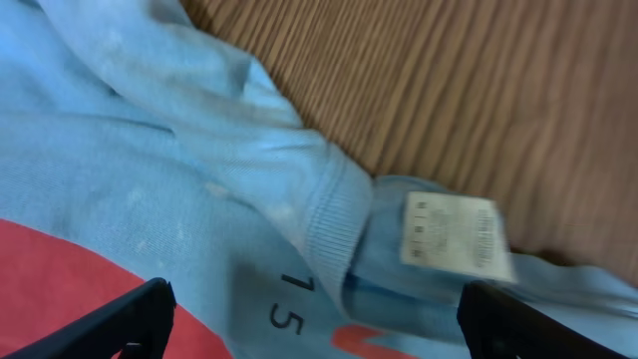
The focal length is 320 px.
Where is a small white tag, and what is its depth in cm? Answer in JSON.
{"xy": [453, 230], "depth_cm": 11.2}
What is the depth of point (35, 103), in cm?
15.1
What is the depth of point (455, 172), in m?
0.145
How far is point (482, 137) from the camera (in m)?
0.146
